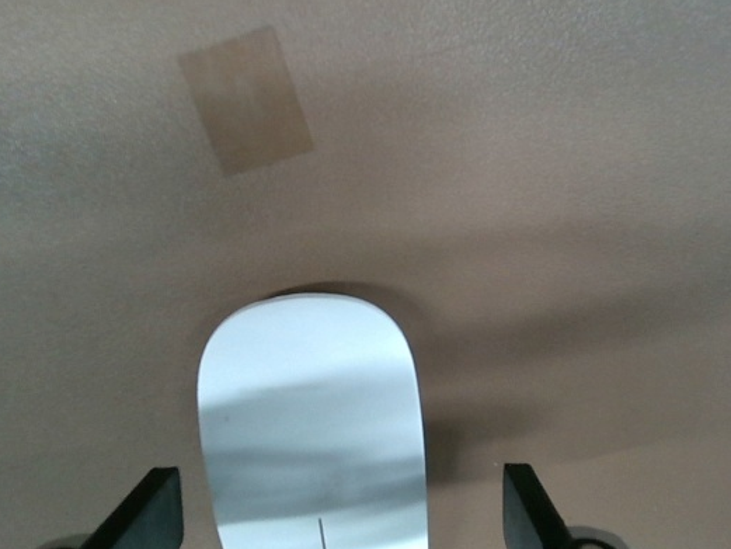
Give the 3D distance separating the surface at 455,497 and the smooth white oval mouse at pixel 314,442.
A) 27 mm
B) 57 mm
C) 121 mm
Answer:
B
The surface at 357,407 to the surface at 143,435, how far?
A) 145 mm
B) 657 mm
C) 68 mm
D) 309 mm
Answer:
C
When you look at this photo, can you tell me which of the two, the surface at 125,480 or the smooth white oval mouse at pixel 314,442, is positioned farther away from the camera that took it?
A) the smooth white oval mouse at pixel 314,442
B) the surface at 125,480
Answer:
B
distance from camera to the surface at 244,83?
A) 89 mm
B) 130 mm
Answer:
B
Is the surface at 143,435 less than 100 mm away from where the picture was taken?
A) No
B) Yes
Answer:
A
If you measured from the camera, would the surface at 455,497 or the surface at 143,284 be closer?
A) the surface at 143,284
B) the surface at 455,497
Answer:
A
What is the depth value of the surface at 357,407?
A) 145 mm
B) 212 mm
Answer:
A
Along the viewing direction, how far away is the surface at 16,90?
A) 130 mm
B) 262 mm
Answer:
A
